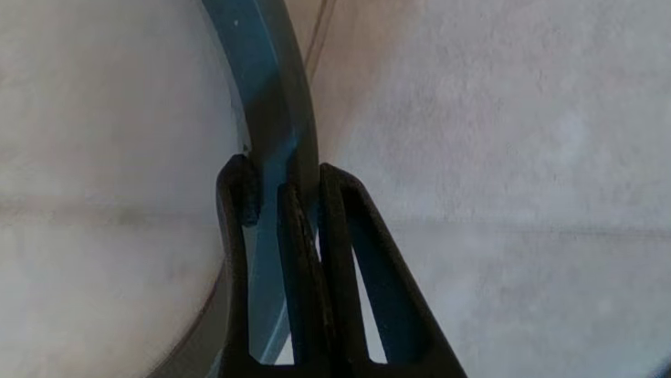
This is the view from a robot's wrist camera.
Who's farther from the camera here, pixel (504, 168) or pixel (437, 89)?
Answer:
Pixel (504, 168)
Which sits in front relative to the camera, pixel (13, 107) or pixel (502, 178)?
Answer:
Pixel (13, 107)
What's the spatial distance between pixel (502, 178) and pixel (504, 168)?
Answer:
0.4 centimeters
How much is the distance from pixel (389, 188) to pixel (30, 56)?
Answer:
9.2 centimeters
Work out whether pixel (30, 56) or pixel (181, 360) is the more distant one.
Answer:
Pixel (181, 360)
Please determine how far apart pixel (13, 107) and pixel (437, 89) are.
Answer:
9.3 centimeters
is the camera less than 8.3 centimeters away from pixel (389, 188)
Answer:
No
